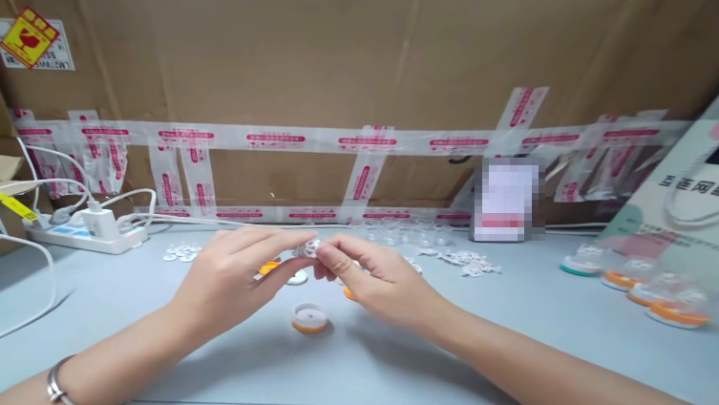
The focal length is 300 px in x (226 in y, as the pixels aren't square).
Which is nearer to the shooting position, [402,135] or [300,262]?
[300,262]

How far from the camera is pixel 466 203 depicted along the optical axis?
60.8cm

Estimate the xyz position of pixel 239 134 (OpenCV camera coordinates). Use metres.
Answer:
(-0.173, -0.134, 0.431)

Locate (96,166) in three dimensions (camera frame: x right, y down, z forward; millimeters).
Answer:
(-422, -88, 410)

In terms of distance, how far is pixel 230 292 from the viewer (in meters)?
0.167

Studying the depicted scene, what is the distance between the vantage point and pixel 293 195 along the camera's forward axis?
52.2 centimetres

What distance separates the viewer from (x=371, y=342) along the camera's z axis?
263mm

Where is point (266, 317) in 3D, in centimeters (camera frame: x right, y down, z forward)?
(-8.6, 14.7, 26.5)

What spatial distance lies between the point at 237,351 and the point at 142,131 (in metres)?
0.422

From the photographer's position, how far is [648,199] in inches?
22.55

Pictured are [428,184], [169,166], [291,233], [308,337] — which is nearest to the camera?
[291,233]

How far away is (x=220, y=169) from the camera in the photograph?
45.6 centimetres

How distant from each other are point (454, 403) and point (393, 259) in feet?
0.462

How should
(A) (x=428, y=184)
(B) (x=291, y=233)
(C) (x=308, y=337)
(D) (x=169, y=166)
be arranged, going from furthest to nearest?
1. (A) (x=428, y=184)
2. (D) (x=169, y=166)
3. (C) (x=308, y=337)
4. (B) (x=291, y=233)

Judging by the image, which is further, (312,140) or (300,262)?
(312,140)

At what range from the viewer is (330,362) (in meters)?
0.223

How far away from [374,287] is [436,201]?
16.40 inches

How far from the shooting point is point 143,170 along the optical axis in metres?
0.425

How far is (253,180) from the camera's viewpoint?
481 mm

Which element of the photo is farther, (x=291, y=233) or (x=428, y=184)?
(x=428, y=184)

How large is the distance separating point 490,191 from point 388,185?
14.7 cm

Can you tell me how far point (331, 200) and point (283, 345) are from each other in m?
0.353

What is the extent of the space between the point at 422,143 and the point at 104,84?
0.461 metres
